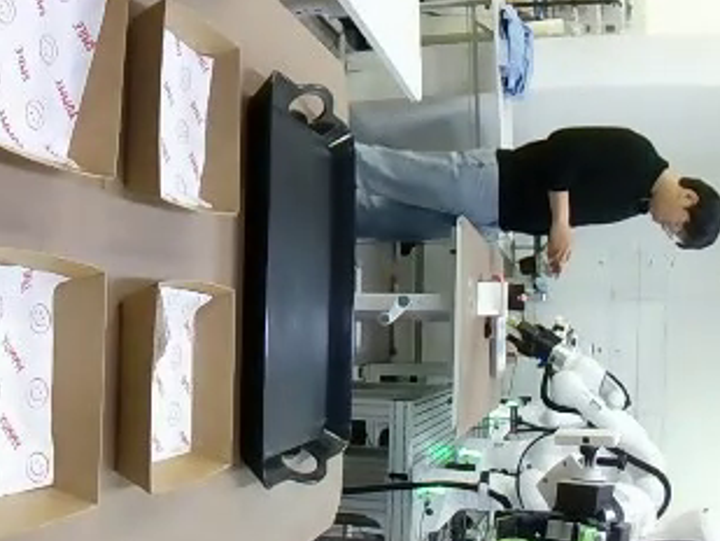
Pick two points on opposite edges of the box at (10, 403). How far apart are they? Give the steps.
Actual size ≈ 15.6 cm
Opposite edges: (7, 534), (15, 250)
Apparent size = sqrt((15 - 7)^2 + (534 - 250)^2) = 284 px
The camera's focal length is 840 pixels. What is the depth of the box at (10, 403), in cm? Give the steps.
Depth = focal length * actual size / apparent size = 840 * 15.6 / 284 = 46.1 cm
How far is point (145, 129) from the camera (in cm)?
56.8
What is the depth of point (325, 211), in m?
0.968
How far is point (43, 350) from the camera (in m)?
0.489
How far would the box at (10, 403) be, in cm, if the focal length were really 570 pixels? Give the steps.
Depth = focal length * actual size / apparent size = 570 * 15.6 / 284 = 31.3 cm
